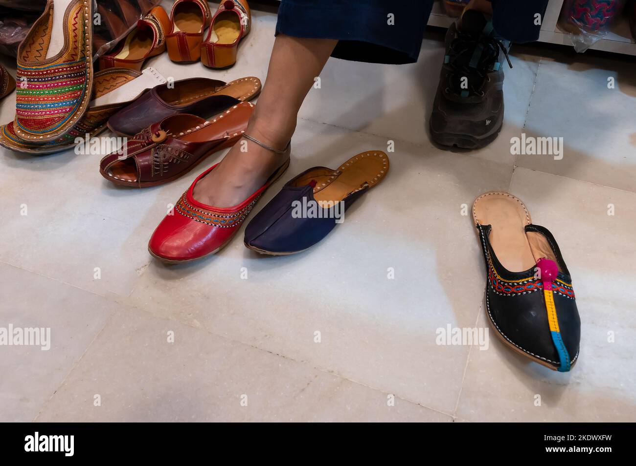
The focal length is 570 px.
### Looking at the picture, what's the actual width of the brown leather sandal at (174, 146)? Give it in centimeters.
Best guess: 8.0 cm.

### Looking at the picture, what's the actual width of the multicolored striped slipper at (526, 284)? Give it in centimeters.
Best guess: 9.6 cm.

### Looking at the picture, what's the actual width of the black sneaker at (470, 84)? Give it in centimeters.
Best guess: 8.9 cm.

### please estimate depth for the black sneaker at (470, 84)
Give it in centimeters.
That's 79.4 cm.

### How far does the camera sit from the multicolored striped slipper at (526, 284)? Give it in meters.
Roughly 0.632 m.

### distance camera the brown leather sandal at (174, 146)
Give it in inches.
It's roughly 30.7 in from the lens.

